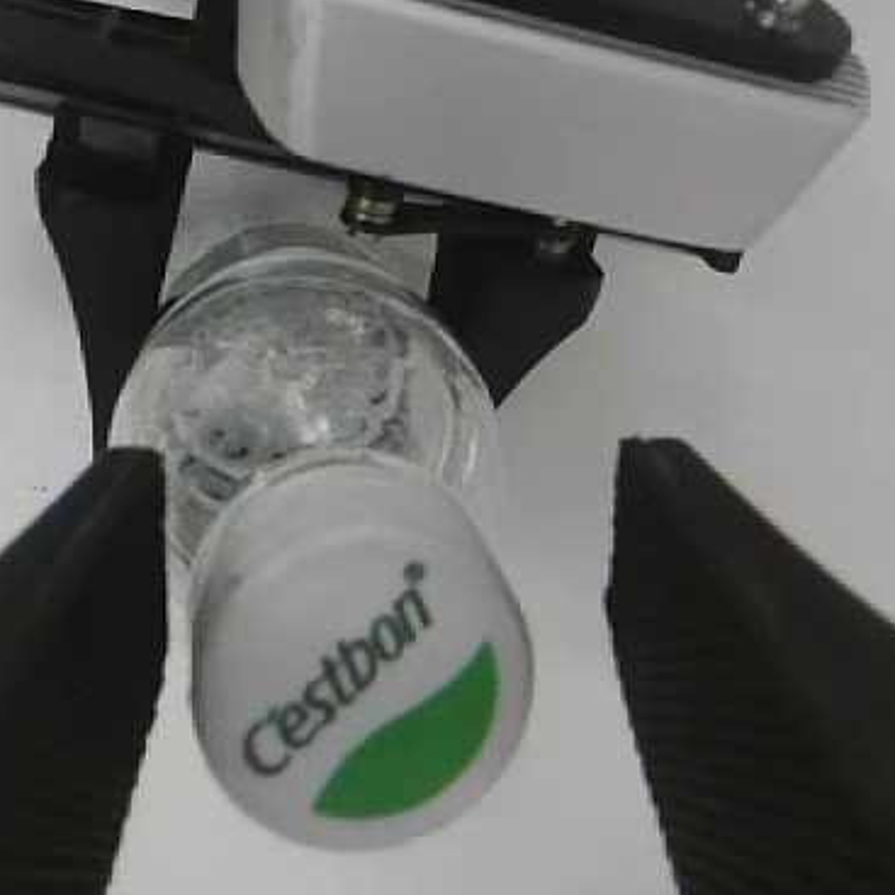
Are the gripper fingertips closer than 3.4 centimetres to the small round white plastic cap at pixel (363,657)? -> Yes.
